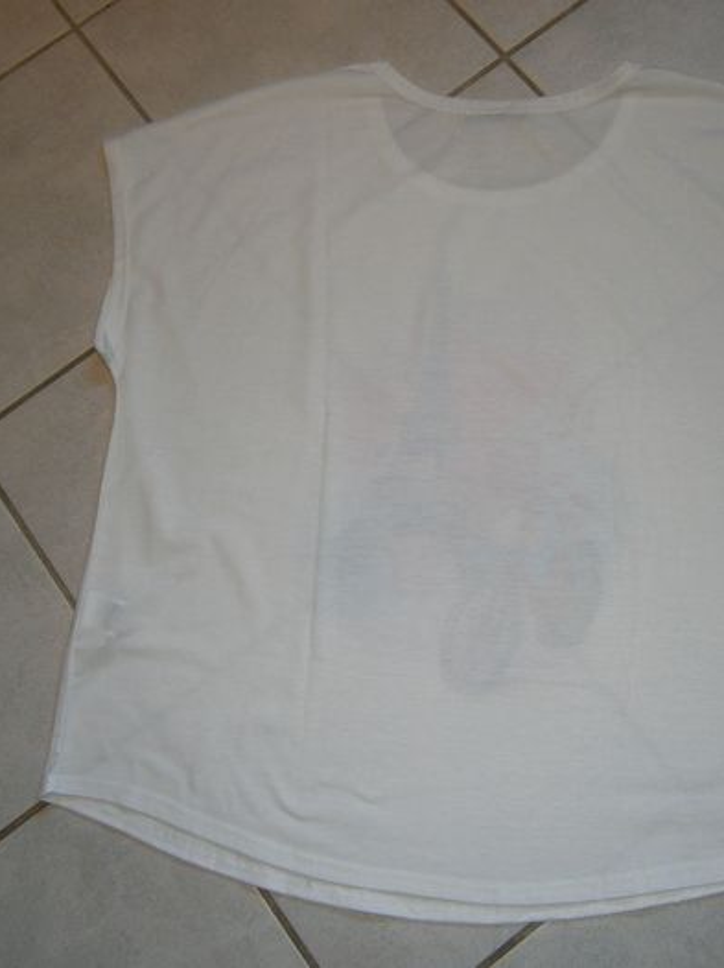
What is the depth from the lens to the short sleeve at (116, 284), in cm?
89.6
